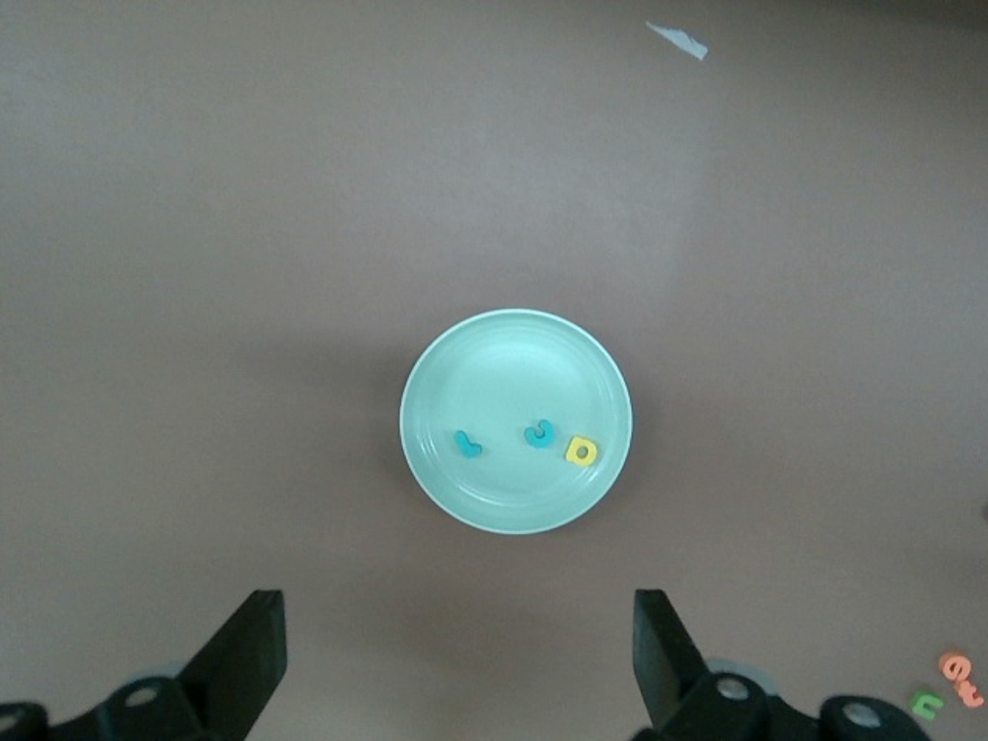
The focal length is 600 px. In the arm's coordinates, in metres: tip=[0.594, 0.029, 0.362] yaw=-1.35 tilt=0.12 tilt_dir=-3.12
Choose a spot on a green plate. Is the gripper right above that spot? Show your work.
Green plate: at (513, 369)
Going straight down, the gripper lands at: (496, 362)
Gap right in the image ≈ 0.014 m
Gap up in the image ≈ -0.007 m
Image right, in the arm's axes = (cos(yaw), sin(yaw)) = (cos(-1.35), sin(-1.35)) = (0.219, -0.976)
Image up, in the arm's axes = (-sin(yaw), cos(yaw)) = (0.976, 0.219)
Move = gap right × image right + gap up × image up = 0.014 × (0.219, -0.976) + (-0.007) × (0.976, 0.219) = (-0.004, -0.015) m
New position = tip + move = (0.594, 0.029) + (-0.004, -0.015) = (0.590, 0.014) m
Distance to move = √((-0.004)² + (-0.015)²) = 0.016 m
Lined up (within 0.02 m)? 0.016 < 0.02, so yes
